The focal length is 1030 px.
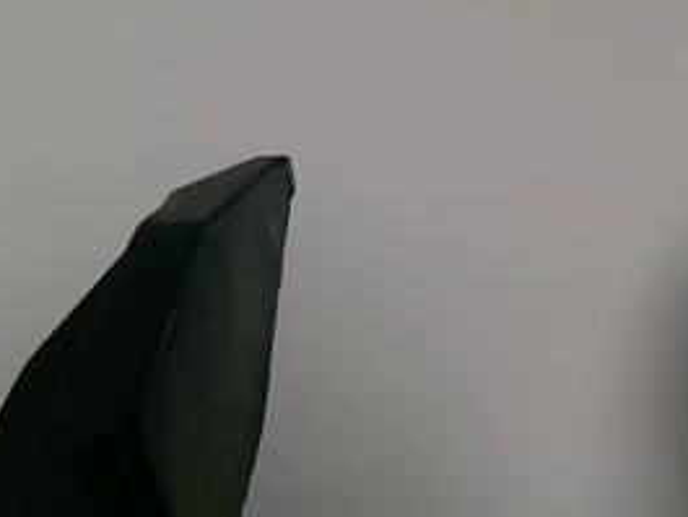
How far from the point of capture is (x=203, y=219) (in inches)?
4.01

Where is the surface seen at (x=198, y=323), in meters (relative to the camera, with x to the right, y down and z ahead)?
(-0.013, 0.006, 0.096)

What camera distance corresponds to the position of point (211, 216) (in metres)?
0.103

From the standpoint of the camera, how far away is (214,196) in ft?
0.360

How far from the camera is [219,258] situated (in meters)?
0.102

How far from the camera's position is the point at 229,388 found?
0.340 feet

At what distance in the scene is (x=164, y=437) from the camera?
0.087 metres

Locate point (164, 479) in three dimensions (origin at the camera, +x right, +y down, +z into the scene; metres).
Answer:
(-0.014, 0.017, 0.086)

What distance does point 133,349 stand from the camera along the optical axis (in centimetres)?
8.8

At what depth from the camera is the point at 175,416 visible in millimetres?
90

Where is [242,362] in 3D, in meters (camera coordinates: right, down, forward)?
(-0.010, 0.010, 0.109)

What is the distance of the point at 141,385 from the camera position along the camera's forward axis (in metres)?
0.085
